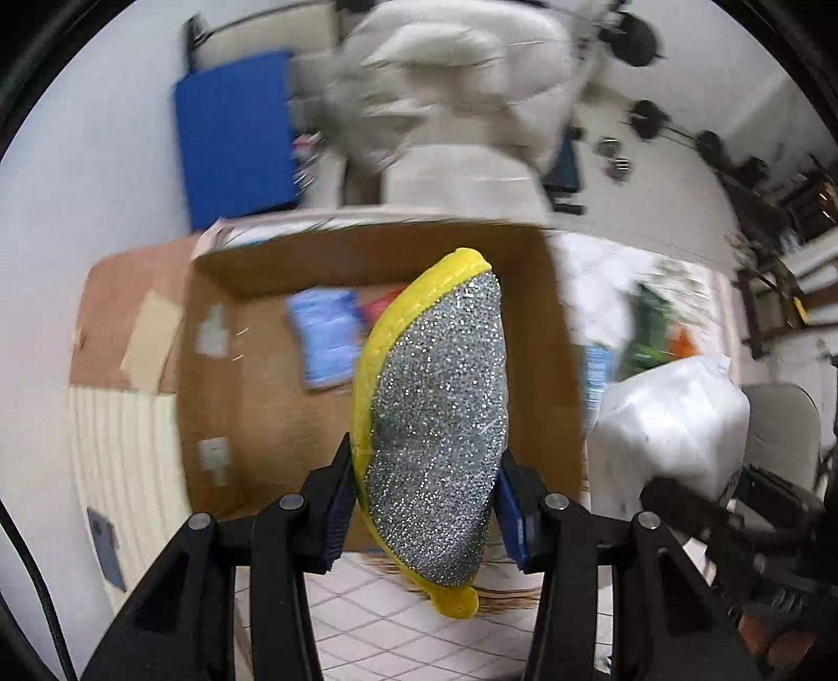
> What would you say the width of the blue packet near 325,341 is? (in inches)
2.5 inches
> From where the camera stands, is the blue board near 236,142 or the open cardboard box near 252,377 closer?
the open cardboard box
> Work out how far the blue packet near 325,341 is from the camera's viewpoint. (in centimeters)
28.9 centimeters
